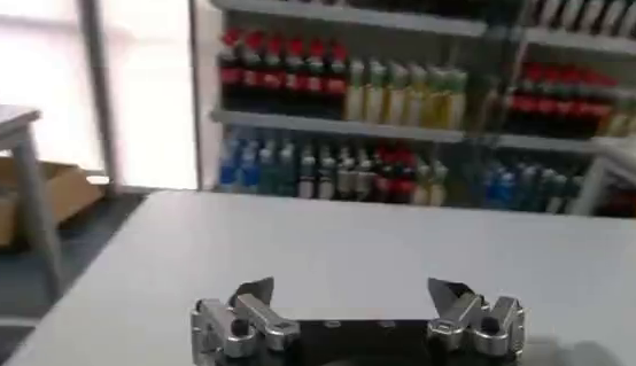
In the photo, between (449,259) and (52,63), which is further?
(52,63)

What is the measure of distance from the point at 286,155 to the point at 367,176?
30.2 centimetres

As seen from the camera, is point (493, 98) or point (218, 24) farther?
point (218, 24)

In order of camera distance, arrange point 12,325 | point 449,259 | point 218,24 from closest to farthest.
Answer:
point 449,259, point 12,325, point 218,24

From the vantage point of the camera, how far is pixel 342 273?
442 mm

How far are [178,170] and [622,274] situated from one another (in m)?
1.929

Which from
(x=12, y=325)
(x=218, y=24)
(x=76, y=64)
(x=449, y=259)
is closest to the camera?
(x=449, y=259)

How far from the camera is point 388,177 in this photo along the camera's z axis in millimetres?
1387

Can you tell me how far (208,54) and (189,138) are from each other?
0.828m

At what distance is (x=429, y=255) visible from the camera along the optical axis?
0.490 m

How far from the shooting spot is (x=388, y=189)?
139.8 centimetres

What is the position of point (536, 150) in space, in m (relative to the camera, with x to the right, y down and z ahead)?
(0.931, -0.136, 1.578)

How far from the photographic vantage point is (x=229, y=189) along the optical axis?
139.4cm

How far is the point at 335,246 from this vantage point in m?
0.491

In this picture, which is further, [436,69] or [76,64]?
[76,64]

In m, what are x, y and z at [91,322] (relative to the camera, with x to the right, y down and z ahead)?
(-0.204, 0.127, 0.343)

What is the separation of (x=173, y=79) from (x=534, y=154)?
1668 mm

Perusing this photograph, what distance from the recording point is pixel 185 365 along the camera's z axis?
311mm

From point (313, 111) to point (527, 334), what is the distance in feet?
3.422

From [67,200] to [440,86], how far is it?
1.664 meters

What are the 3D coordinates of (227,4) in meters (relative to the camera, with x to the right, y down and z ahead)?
(-0.275, -0.548, 1.181)

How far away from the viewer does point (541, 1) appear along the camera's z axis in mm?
1233

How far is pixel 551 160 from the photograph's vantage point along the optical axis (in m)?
1.550
